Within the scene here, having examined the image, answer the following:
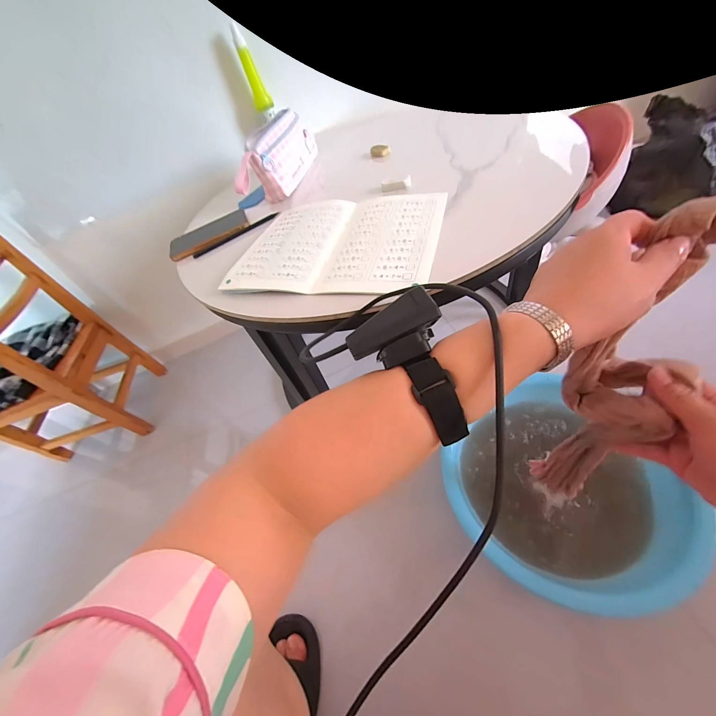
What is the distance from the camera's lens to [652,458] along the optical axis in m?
0.300

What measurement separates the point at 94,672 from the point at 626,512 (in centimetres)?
67.6

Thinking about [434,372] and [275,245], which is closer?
[434,372]

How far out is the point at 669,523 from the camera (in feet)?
1.475

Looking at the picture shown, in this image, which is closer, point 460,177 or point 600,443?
point 600,443

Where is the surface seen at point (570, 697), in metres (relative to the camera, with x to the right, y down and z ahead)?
(0.305, 0.487, 0.439)

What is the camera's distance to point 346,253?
1.311 ft

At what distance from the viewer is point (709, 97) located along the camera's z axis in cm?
117.4

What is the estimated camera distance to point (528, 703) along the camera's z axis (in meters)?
0.461

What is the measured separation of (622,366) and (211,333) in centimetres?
122.0

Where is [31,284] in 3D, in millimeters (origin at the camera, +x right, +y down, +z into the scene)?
(-808, -182, 758)

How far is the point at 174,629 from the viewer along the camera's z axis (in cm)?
12.7

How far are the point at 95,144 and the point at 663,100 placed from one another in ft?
5.071

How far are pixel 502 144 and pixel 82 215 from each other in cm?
112.6

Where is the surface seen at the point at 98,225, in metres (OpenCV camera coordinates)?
(-0.800, -0.407, 0.942)

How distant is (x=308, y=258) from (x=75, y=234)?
0.937 metres

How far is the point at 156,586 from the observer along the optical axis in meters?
0.139

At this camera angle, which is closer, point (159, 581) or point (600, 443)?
point (159, 581)

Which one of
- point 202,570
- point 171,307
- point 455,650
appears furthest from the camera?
point 171,307

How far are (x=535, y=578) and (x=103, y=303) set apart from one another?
1.272m

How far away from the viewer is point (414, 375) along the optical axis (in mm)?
204

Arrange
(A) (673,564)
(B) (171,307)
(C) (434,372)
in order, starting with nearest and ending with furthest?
(C) (434,372)
(A) (673,564)
(B) (171,307)

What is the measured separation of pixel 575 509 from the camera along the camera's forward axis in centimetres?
50.4
